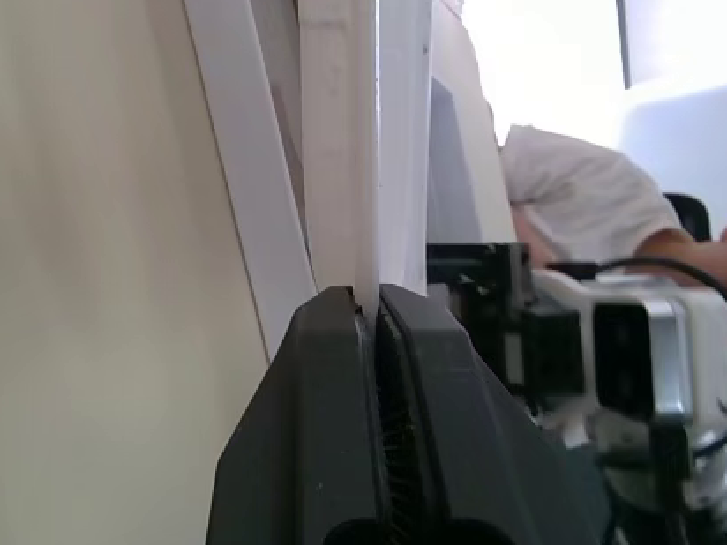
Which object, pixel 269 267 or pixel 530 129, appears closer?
pixel 269 267

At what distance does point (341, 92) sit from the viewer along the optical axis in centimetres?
9.1

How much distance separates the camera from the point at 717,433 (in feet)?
0.837

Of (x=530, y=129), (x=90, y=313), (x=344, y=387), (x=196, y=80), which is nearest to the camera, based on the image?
(x=344, y=387)

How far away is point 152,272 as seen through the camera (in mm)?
177

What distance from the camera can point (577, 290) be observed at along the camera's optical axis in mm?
270

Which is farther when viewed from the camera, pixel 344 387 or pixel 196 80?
pixel 196 80

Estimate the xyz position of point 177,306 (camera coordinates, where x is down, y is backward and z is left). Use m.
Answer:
(0.009, -0.184, 0.050)

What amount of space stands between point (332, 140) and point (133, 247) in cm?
9.5

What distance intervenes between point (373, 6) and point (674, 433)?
0.209 metres

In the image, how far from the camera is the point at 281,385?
2.94 inches

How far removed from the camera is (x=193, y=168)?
0.661ft

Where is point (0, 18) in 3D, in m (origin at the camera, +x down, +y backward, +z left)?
(-0.055, -0.142, 0.079)

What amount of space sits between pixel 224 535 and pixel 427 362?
2.7 centimetres

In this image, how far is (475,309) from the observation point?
0.917 feet

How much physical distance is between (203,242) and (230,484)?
0.469 ft

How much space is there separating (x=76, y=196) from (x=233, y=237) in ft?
0.218

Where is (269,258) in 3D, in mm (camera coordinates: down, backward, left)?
(-4, -218, 30)

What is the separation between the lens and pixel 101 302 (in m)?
0.157

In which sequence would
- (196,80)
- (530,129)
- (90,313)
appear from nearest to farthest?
(90,313)
(196,80)
(530,129)

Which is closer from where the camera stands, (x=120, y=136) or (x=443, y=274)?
(x=120, y=136)

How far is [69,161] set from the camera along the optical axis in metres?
0.155

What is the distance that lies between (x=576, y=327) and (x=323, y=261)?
18.9 centimetres
